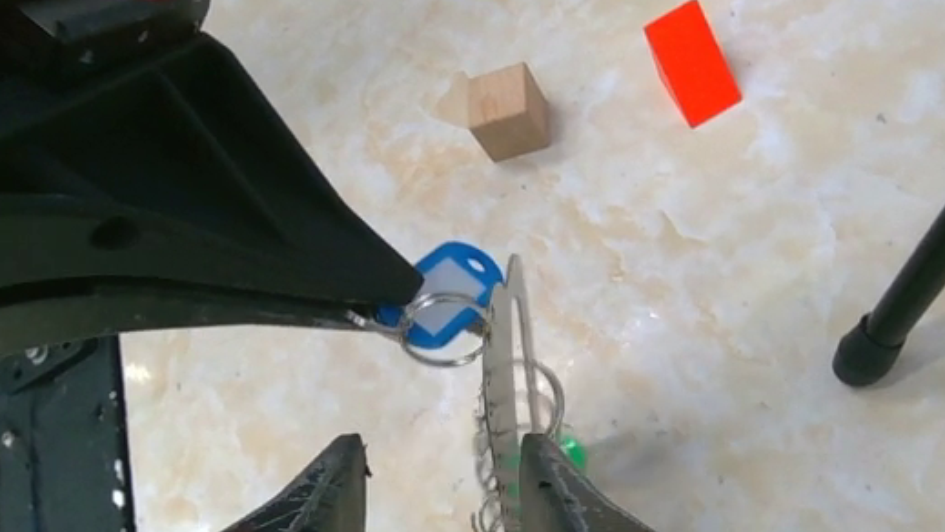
Prompt: From the camera's view, which of left or right makes the statement 'the blue tag at (461,272) lies to the ___ of the red block at (692,64)' untrue?
A. right
B. left
Response: A

Prompt: Suppose we store range-from-camera for the blue tag at (461,272) and the red block at (692,64). Which gets the maximum of the two ranges, the red block at (692,64) or the blue tag at (461,272)?
A. the blue tag
B. the red block
Response: B

Prompt: With col = 1 - int(2 * x / width), which index would the red block at (692,64) get, column 0 or column 1?
A. column 1
B. column 0
Response: B

